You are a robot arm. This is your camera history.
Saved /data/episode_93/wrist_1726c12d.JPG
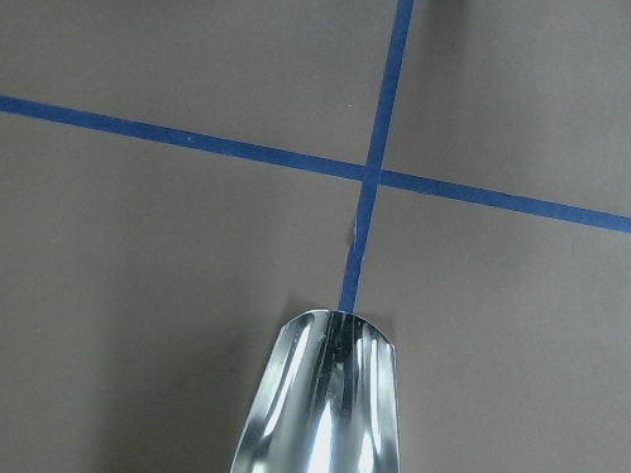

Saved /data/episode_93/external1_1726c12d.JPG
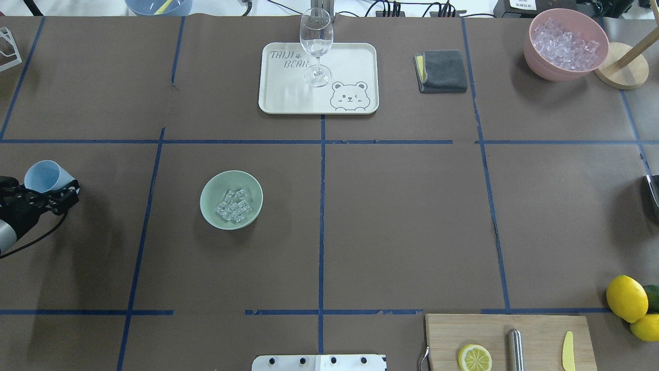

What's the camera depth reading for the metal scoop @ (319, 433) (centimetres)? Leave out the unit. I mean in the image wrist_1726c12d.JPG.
34.4
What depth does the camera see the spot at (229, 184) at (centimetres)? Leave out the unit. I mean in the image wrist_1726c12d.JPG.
37.5
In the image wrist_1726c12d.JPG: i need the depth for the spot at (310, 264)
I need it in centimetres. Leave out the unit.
37.3
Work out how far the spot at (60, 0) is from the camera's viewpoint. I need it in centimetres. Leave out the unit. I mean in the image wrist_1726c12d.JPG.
38.1
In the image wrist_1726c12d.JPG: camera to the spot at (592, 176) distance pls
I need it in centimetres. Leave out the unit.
37.1
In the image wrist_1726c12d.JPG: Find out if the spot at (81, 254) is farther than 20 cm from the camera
Yes.
